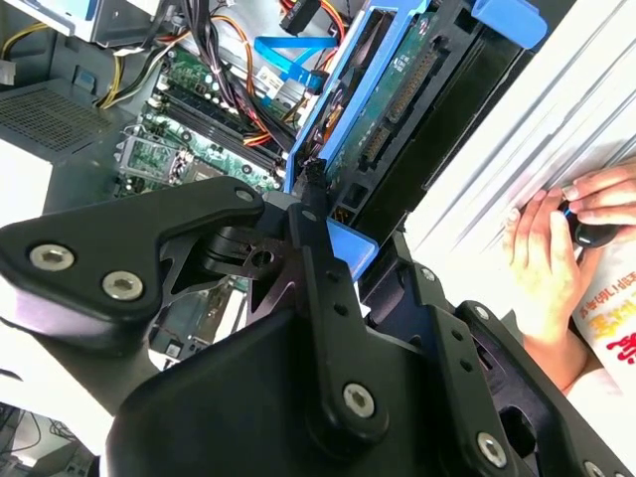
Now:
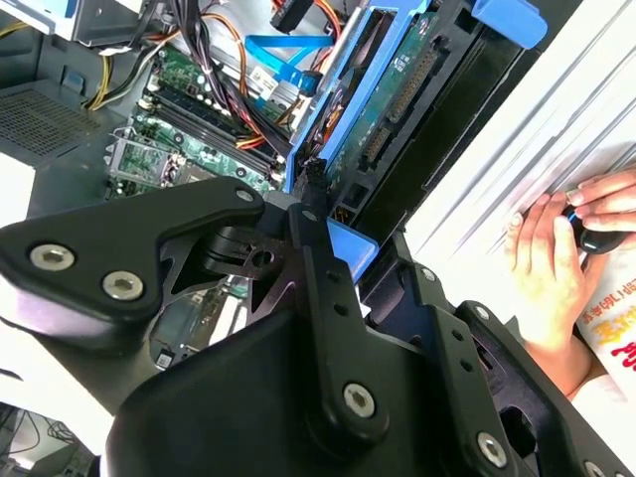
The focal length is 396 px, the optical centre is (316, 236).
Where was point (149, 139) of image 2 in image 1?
[158, 137]
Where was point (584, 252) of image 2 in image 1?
[580, 247]
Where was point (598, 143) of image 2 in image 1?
[593, 140]
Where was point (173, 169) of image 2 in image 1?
[181, 166]
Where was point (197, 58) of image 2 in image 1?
[206, 58]
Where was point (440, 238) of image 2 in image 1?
[440, 233]
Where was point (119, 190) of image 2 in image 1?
[128, 186]
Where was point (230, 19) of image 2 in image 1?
[237, 21]
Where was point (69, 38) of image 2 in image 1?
[88, 39]
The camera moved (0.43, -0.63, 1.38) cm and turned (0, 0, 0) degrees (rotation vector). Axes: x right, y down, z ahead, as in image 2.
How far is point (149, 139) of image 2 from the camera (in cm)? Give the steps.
In image 1: (158, 137)
Lens distortion: small
Without the rotation = (158, 137) rotated by (0, 0, 0) degrees = (158, 137)
Shift in x = 158 − 149 = 9 px, too small to triangulate
Depth ≈ 42.4 cm
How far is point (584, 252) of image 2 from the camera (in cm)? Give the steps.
In image 1: (580, 247)
Lens distortion: small
Without the rotation = (580, 247) rotated by (0, 0, 0) degrees = (580, 247)
Shift in y = 247 − 252 = -5 px, too small to triangulate
Depth ≈ 43.6 cm
